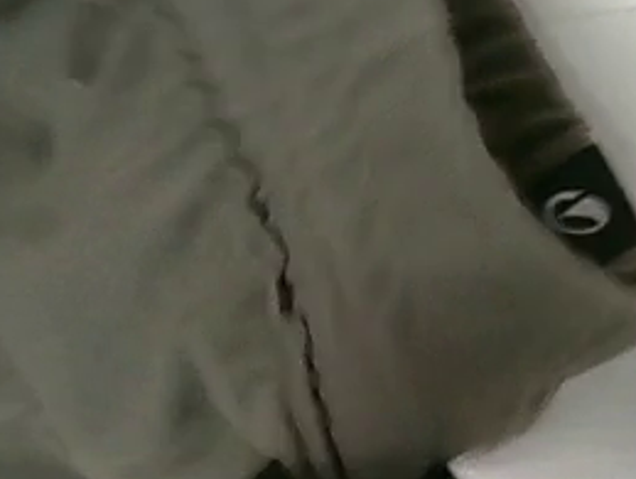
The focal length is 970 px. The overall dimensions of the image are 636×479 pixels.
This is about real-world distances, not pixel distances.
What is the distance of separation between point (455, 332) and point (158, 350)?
0.228ft

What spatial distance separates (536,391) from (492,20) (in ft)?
0.200

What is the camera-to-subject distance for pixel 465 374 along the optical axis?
0.156 metres

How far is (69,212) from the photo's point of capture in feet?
0.651

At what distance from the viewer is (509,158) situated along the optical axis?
15.7 centimetres

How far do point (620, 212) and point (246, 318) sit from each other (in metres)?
0.071

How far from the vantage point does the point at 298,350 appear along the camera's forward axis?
6.70 inches

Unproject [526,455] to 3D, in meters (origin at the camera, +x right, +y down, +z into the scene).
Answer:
(0.044, 0.046, 0.198)

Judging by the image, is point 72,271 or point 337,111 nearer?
point 337,111

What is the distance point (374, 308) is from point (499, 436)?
0.033 m

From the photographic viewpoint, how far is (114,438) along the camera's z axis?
8.31 inches

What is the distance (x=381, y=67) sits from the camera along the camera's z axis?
0.505ft

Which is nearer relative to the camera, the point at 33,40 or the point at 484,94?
the point at 484,94

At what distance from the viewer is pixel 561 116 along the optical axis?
15.7cm

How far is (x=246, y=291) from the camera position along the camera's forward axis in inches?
7.18

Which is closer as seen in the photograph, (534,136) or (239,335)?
(534,136)

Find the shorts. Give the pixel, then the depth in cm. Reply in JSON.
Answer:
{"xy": [55, 183], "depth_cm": 19.9}

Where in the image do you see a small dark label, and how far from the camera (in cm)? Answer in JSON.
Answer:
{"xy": [578, 207], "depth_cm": 15.6}

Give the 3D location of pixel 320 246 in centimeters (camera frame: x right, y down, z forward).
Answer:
(0.1, 0.2, 16.5)
